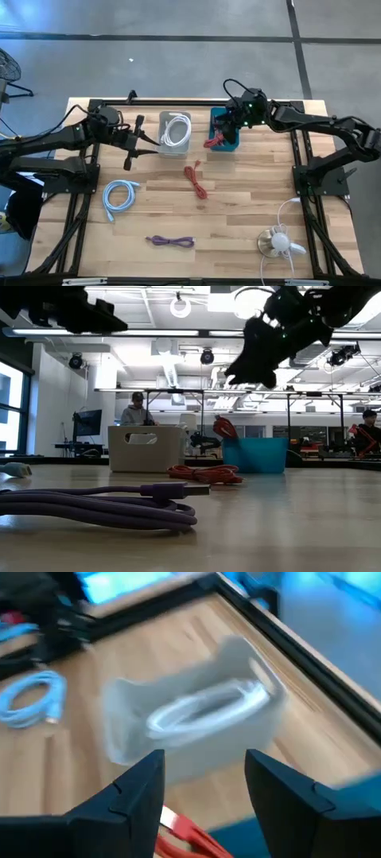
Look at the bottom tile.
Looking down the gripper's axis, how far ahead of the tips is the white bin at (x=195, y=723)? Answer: 13.3 centimetres.
